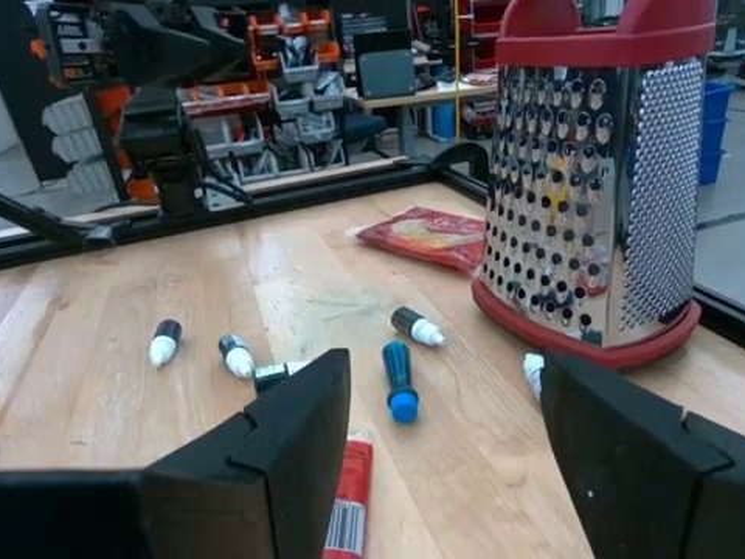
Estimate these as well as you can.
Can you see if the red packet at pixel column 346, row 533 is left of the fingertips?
yes
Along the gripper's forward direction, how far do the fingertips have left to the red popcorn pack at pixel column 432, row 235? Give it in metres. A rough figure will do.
The red popcorn pack at pixel column 432, row 235 lies ahead of the gripper tips, along the gripper axis, by 0.42 metres.
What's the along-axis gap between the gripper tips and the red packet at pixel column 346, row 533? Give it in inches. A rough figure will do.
The along-axis distance from the fingertips to the red packet at pixel column 346, row 533 works out to 3 inches.
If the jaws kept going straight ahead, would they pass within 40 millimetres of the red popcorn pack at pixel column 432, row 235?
no
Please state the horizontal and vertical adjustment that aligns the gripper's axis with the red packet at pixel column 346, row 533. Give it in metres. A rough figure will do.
In the tool frame, pointing the fingers straight at the red packet at pixel column 346, row 533 calls for a shift of 0.03 metres left and 0.13 metres down.
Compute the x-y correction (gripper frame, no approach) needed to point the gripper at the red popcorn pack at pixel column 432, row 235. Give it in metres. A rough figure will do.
To center the red popcorn pack at pixel column 432, row 235 on the tool axis, the gripper moves 0.03 metres right and 0.09 metres down.
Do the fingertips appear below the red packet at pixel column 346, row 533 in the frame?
No.
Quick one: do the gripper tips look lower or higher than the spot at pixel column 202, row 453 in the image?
In the image, the gripper tips appear higher than the spot at pixel column 202, row 453.
